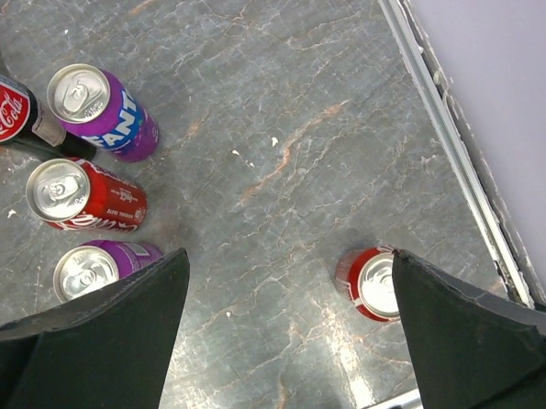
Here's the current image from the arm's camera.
fingertip-to-bottle lateral offset (centimeters) = left by 23.1
tool tip to the red cola can seen at 74,194 (centimeters) = 23.8
required lateral move for the purple can seen at 94,107 = left
gripper approach offset of the purple can seen at 94,107 (centimeters) = 18.8
camera depth of the bottle (centimeters) = 31.7
